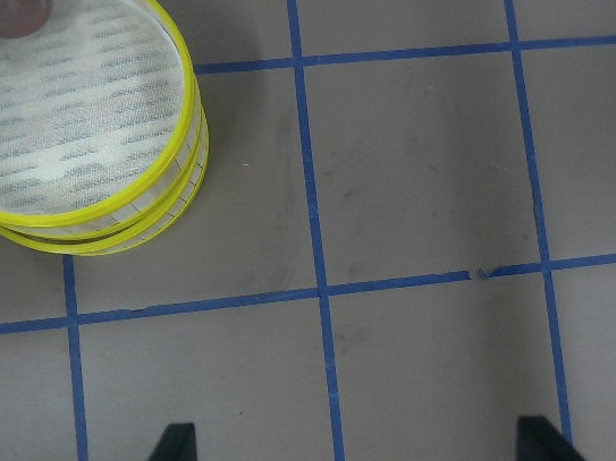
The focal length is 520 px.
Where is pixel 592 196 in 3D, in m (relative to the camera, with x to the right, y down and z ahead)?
(0.305, -0.037, 0.556)

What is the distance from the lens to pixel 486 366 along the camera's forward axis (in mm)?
534

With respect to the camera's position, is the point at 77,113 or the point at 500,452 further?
the point at 500,452

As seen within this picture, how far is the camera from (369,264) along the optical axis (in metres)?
0.533

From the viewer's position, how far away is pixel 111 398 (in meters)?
0.505

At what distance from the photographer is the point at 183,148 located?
0.415 metres

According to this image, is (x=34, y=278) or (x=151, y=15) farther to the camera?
(x=34, y=278)

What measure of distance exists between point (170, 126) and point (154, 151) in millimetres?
25

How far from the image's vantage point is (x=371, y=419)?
1.712 ft

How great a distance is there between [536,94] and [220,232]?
0.365m

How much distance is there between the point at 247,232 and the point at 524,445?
0.410 metres

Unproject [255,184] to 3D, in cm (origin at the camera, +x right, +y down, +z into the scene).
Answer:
(-5.3, -4.7, 53.0)

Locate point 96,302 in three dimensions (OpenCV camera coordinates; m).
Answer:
(-0.204, 0.070, 0.510)

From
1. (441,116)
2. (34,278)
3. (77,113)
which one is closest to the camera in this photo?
(77,113)

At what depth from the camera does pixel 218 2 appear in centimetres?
53.9

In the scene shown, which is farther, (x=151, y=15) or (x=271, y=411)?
(x=271, y=411)

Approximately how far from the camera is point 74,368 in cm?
50.5

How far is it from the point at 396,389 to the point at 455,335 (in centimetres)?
8.1

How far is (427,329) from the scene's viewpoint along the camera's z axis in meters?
0.532

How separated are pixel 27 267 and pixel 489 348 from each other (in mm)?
465

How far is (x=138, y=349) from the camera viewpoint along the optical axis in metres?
0.510

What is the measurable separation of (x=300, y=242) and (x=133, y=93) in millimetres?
207

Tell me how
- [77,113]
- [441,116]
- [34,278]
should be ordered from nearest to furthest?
[77,113] → [34,278] → [441,116]
